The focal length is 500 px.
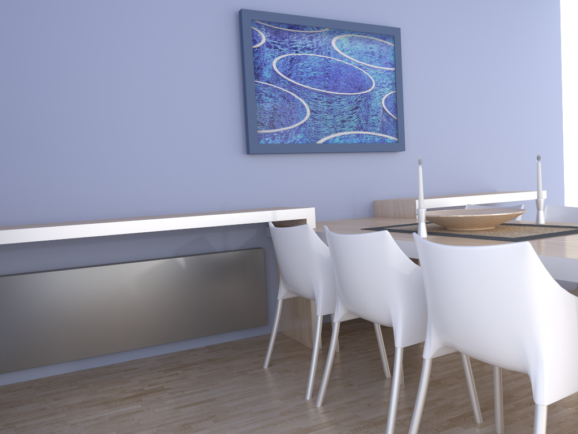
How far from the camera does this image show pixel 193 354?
2994mm

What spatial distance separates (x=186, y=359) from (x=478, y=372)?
63.0 inches

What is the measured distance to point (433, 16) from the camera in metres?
3.92

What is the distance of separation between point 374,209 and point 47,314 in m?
2.26

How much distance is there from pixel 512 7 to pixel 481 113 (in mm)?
1004

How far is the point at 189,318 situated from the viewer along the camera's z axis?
9.91ft

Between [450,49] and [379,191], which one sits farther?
[450,49]

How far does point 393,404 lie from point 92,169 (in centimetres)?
204

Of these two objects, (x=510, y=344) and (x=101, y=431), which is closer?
(x=510, y=344)

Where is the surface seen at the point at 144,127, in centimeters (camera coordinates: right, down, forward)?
(-85, -52, 295)

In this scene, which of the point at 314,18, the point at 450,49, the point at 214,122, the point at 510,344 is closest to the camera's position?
the point at 510,344

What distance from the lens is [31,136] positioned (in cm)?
269

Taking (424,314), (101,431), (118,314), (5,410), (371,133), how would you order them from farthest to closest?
(371,133), (118,314), (5,410), (101,431), (424,314)

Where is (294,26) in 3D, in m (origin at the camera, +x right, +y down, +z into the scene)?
(0.04, -1.25, 3.30)

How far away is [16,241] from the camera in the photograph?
2.26m

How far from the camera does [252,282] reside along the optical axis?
320 cm

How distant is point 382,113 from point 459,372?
1914 millimetres

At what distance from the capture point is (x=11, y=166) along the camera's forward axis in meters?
2.65

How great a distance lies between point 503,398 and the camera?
7.13 feet

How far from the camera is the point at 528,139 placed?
444cm

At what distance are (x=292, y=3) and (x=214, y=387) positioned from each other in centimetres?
248

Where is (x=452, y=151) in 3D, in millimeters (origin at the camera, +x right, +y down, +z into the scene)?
(1324, -526, 4041)

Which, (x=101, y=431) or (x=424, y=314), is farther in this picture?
(x=101, y=431)
